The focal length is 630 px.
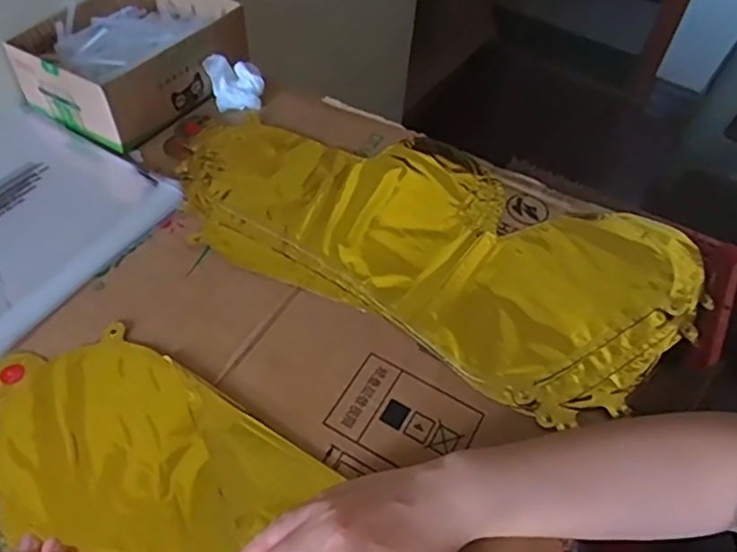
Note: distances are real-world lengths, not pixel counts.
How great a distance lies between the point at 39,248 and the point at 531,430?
39.7 cm

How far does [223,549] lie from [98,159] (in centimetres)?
37.0

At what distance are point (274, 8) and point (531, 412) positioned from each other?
1.073 m

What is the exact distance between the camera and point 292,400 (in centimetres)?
43.0

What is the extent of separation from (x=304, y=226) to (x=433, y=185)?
0.396 feet

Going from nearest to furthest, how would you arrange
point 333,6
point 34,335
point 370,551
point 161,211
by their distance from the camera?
point 370,551, point 34,335, point 161,211, point 333,6

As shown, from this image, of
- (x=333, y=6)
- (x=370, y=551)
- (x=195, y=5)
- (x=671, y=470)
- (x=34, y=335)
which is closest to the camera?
(x=370, y=551)

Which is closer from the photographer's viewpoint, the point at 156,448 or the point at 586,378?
the point at 156,448

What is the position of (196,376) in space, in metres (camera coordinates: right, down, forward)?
(-0.117, 0.068, 0.429)

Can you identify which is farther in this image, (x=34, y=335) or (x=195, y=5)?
(x=195, y=5)

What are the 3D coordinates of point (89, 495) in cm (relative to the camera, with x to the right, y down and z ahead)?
(-16.6, 13.0, 37.6)

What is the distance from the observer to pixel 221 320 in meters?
0.472

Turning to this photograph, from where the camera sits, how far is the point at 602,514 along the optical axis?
0.383 meters

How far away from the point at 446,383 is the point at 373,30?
41.55 inches

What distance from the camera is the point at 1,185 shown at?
541 mm

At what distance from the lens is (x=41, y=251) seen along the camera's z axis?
1.625 ft

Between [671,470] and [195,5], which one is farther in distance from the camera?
[195,5]

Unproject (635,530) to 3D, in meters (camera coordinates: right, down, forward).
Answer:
(0.162, 0.154, 0.384)

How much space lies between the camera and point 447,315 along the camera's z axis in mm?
479

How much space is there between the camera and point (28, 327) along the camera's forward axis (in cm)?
45.2

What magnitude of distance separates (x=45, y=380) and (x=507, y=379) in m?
0.319

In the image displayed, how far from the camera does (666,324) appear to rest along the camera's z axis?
1.660ft

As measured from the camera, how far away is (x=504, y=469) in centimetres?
37.2
